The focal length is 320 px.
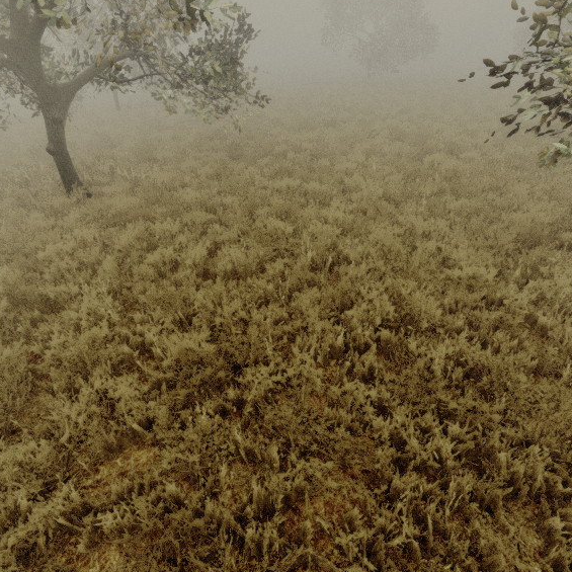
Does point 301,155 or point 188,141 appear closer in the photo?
point 301,155

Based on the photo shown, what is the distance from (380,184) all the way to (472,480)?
6267 mm

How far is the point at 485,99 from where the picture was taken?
17638 millimetres

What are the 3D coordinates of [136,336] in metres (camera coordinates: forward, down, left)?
(4.10, 0.64, 1.94)

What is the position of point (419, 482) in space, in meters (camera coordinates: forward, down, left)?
(2.69, 1.57, -1.06)

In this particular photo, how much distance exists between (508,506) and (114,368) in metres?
4.21

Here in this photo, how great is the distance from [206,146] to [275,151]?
268cm

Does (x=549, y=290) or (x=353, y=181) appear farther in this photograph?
(x=353, y=181)

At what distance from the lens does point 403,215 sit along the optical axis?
681 centimetres

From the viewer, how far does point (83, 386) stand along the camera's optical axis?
3228mm

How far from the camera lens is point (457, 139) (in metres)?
11.3

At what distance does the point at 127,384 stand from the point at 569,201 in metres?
8.36

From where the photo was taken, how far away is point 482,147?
1055cm

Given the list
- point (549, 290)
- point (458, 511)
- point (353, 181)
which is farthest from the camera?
point (353, 181)

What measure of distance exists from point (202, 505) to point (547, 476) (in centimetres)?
288

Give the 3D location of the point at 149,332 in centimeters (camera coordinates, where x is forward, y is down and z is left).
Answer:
(417, 60, 179)

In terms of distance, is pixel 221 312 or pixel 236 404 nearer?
pixel 236 404

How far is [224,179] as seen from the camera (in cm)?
848

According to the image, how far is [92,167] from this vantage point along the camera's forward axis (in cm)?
975

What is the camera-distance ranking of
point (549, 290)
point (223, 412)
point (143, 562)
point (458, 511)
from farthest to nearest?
point (549, 290) > point (223, 412) > point (458, 511) > point (143, 562)

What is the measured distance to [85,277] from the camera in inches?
211
